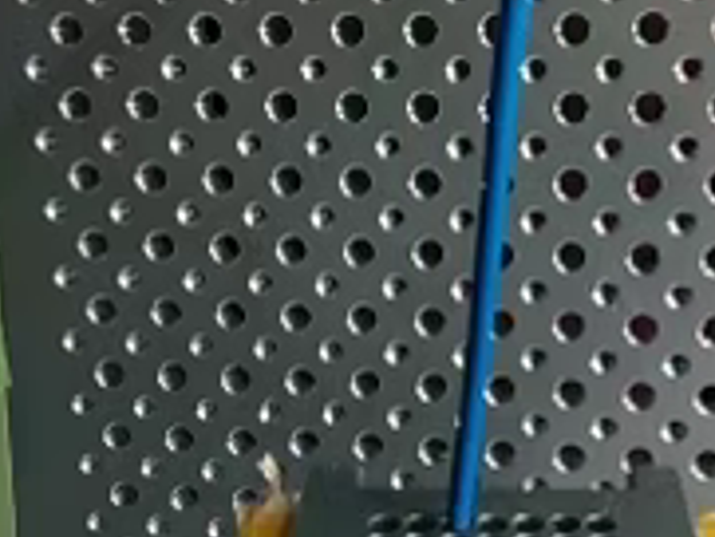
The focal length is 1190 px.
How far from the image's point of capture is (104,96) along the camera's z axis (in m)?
0.35

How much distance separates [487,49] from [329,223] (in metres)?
0.07

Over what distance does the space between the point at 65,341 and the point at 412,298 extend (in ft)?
0.36

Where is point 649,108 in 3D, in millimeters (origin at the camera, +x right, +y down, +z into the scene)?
(78, -43, 315)

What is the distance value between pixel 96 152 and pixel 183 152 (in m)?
0.03

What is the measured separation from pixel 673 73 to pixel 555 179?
0.135 ft

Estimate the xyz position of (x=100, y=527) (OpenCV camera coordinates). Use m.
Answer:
(-0.083, 0.084, 0.389)

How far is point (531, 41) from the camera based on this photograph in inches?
12.41

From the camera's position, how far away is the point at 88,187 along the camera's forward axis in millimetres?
361

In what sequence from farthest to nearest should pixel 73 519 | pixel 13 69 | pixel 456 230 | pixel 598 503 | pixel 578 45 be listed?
1. pixel 73 519
2. pixel 13 69
3. pixel 456 230
4. pixel 578 45
5. pixel 598 503

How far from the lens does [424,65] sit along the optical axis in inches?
12.76

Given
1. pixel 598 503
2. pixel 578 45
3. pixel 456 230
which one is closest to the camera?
pixel 598 503

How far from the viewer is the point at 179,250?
35.5cm

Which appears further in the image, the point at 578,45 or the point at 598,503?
the point at 578,45

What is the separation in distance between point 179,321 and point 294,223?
4.8 centimetres

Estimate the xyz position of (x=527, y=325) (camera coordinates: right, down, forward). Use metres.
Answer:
(0.048, 0.016, 0.334)

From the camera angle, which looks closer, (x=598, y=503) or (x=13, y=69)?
(x=598, y=503)

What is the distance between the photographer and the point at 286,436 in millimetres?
361

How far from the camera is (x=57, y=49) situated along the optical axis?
350 millimetres

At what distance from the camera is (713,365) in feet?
1.06

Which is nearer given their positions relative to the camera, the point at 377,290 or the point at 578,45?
the point at 578,45

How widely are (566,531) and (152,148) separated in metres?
0.25

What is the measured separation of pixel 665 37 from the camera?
30.7 cm
